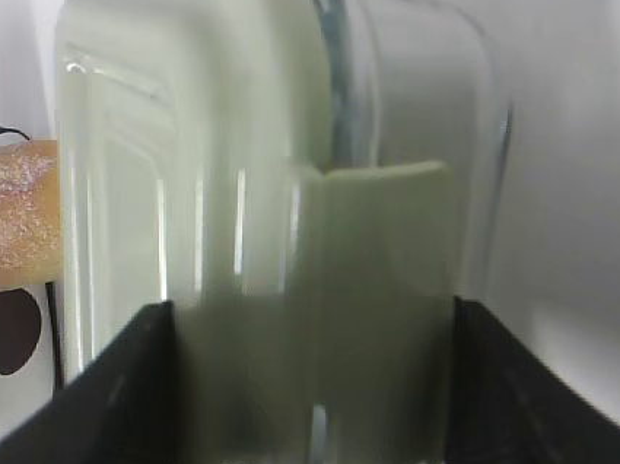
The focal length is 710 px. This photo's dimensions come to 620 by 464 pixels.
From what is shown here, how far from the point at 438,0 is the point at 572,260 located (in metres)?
0.057

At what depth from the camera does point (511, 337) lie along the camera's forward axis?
103 mm

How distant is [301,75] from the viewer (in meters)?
0.086

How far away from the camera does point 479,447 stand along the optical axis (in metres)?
0.099

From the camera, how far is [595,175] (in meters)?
0.116

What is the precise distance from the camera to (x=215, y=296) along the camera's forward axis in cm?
9.8

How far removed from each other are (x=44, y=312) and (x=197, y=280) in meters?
0.390

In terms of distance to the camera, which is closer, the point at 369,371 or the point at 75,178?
the point at 369,371

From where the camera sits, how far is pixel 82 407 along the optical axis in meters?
0.086

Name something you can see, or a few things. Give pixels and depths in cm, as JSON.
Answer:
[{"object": "box", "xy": [228, 168], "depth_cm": 9.2}]

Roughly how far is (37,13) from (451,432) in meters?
0.386

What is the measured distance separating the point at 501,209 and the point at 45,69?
347 mm

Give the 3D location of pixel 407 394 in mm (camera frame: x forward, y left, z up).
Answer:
(101, -14, -23)

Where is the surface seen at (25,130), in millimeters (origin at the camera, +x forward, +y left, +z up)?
(478, 189, 68)

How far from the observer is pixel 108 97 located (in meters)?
0.127

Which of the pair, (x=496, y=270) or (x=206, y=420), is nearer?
(x=206, y=420)

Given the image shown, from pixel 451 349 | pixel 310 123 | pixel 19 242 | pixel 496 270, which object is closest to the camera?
pixel 310 123

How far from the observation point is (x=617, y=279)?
0.378 feet
